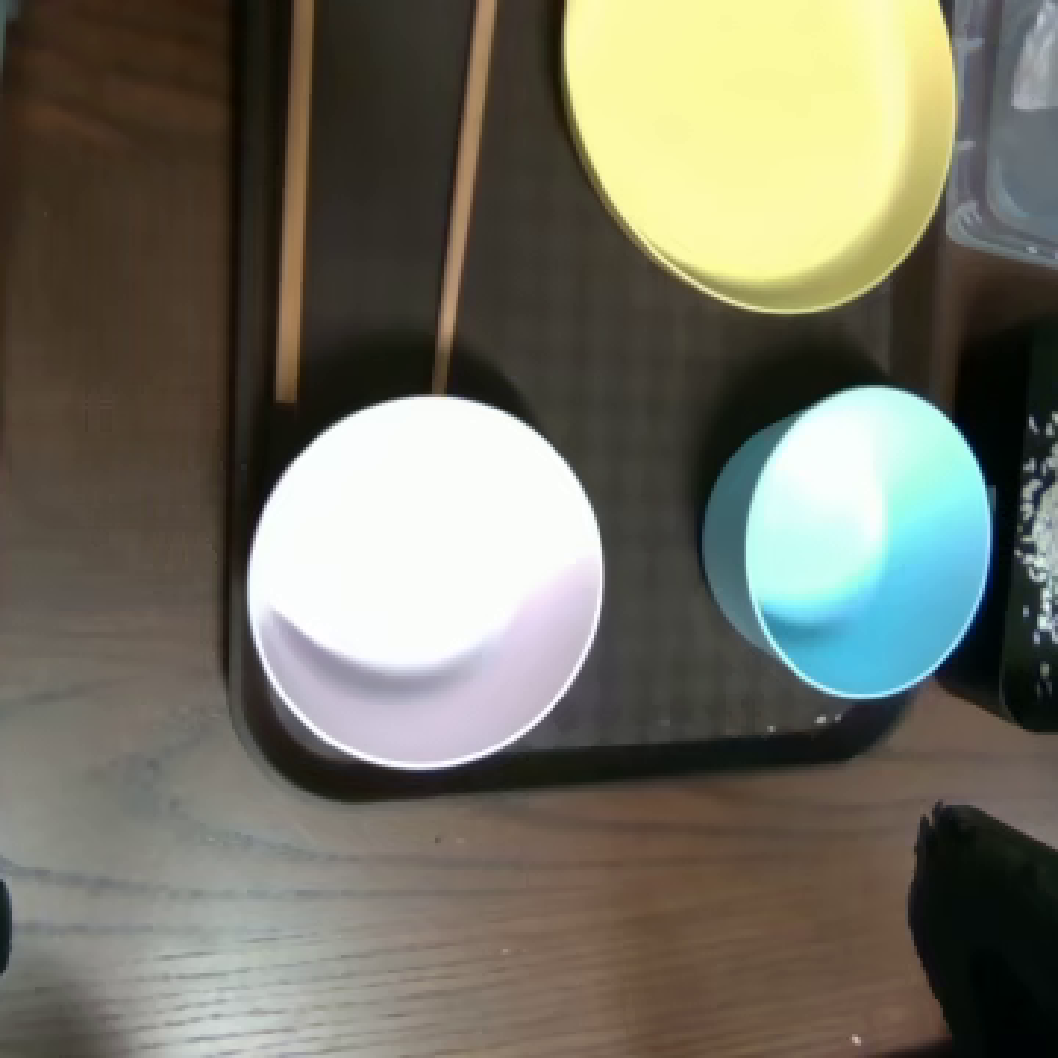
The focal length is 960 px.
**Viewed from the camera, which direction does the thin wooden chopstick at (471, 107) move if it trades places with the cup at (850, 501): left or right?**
Right.

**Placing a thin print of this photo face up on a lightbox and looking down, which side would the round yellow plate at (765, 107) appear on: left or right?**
Right.

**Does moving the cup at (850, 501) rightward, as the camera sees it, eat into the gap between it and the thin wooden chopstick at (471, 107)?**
No.

